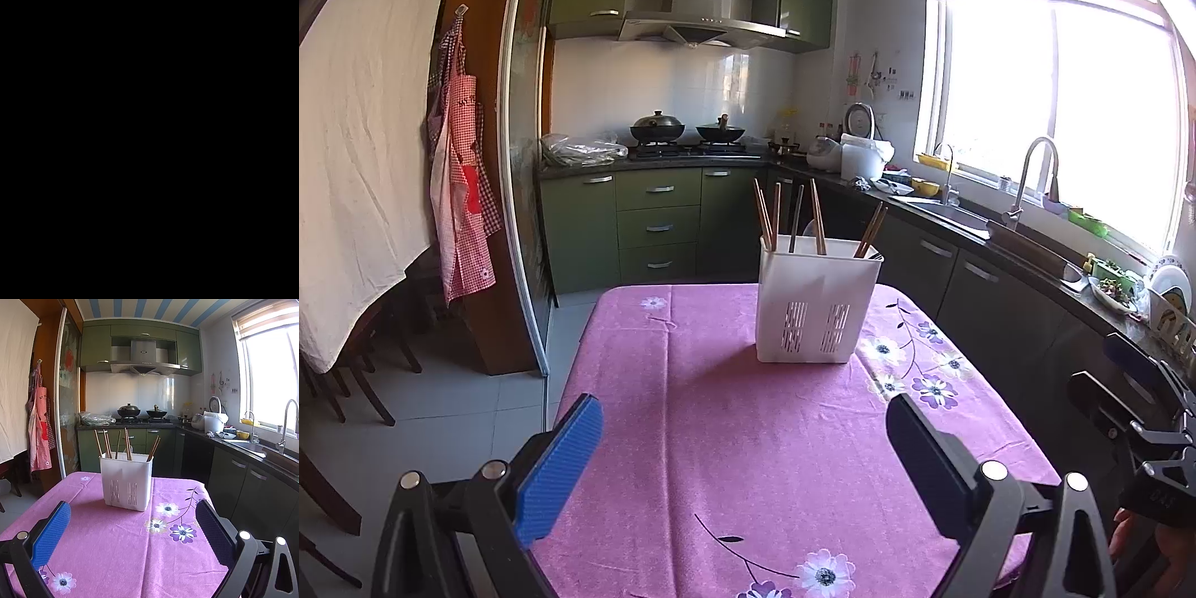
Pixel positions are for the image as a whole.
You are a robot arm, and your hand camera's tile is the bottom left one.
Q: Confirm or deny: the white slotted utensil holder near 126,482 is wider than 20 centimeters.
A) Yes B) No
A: B
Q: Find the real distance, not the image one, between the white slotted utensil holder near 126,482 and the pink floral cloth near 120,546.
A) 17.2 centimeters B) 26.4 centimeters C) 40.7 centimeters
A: A
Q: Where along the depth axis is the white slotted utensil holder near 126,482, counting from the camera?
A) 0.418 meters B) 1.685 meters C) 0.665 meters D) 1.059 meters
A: A
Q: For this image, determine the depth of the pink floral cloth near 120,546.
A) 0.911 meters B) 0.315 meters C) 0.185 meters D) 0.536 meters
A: B
